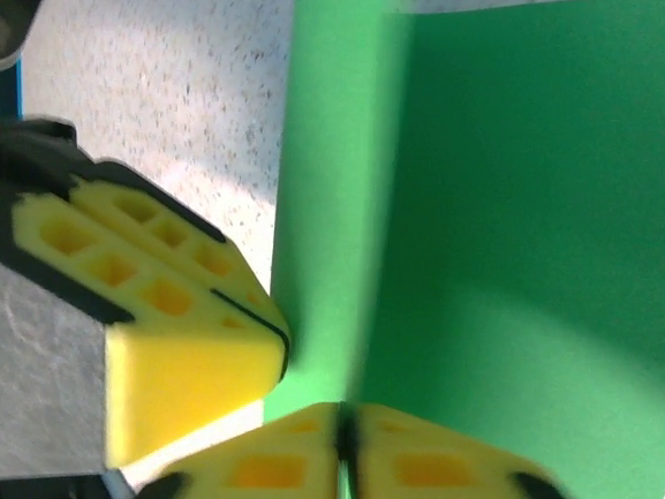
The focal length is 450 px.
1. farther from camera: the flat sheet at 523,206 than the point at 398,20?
no
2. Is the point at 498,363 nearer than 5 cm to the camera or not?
no
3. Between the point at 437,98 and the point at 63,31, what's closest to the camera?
the point at 437,98
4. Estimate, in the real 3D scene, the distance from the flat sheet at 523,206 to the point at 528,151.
~1.4 cm
